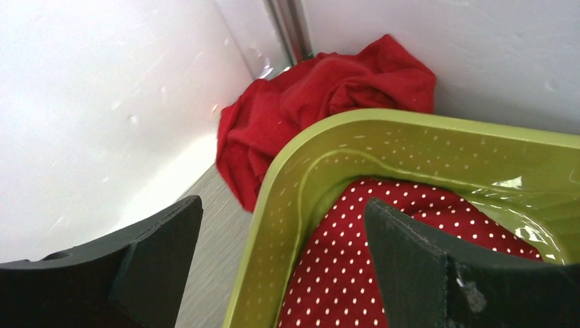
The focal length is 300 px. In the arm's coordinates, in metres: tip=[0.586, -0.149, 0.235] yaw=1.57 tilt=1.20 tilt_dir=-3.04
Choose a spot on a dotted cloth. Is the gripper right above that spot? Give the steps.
Dotted cloth: pixel (333, 296)
Going straight down, the gripper lands at: (321, 233)
Offset right in the picture ~ 0.009 m
Offset up in the picture ~ -0.058 m
Picture right, in the arm's axes = (cos(yaw), sin(yaw)) = (cos(1.57), sin(1.57)) = (0.001, 1.000)
Picture up, in the arm's axes = (-sin(yaw), cos(yaw)) = (-1.000, 0.001)
Move = offset right * picture right + offset up * picture up = 0.009 * (0.001, 1.000) + (-0.058) * (-1.000, 0.001) = (0.058, 0.009) m
Goal = tip + move = (0.586, -0.149) + (0.058, 0.009) = (0.644, -0.140) m
Length of the move = sqrt(0.058**2 + 0.009**2) = 0.059 m
Lined up (within 0.02 m)? 0.059 >= 0.02, so no
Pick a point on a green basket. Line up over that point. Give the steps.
Green basket: pixel (508, 167)
Going straight down, the gripper lands at: (321, 233)
Offset right in the picture ~ 0.144 m
Offset up in the picture ~ 0.035 m
Picture right, in the arm's axes = (cos(yaw), sin(yaw)) = (cos(1.57), sin(1.57)) = (0.001, 1.000)
Picture up, in the arm's axes = (-sin(yaw), cos(yaw)) = (-1.000, 0.001)
Move = offset right * picture right + offset up * picture up = 0.144 * (0.001, 1.000) + 0.035 * (-1.000, 0.001) = (-0.035, 0.144) m
Goal = tip + move = (0.586, -0.149) + (-0.035, 0.144) = (0.551, -0.005) m
Length of the move = sqrt((-0.035)**2 + 0.144**2) = 0.148 m
Already lined up (within 0.02 m)? 0.148 >= 0.02, so no
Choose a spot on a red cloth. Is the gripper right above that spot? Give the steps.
Red cloth: pixel (337, 83)
Going straight down, the gripper lands at: (321, 233)
Offset right in the picture ~ 0.028 m
Offset up in the picture ~ 0.118 m
Picture right, in the arm's axes = (cos(yaw), sin(yaw)) = (cos(1.57), sin(1.57)) = (0.001, 1.000)
Picture up, in the arm's axes = (-sin(yaw), cos(yaw)) = (-1.000, 0.001)
Move = offset right * picture right + offset up * picture up = 0.028 * (0.001, 1.000) + 0.118 * (-1.000, 0.001) = (-0.118, 0.028) m
Goal = tip + move = (0.586, -0.149) + (-0.118, 0.028) = (0.468, -0.121) m
Length of the move = sqrt((-0.118)**2 + 0.028**2) = 0.121 m
Lined up (within 0.02 m)? 0.121 >= 0.02, so no
